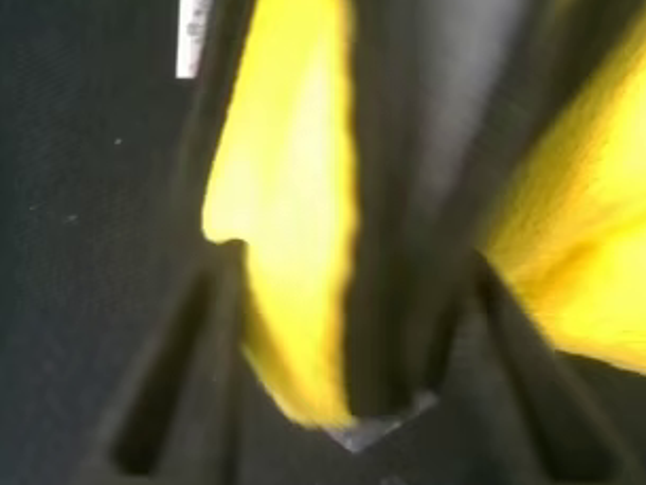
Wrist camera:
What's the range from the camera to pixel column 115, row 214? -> 7.7 in
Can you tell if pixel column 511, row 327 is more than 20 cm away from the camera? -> no
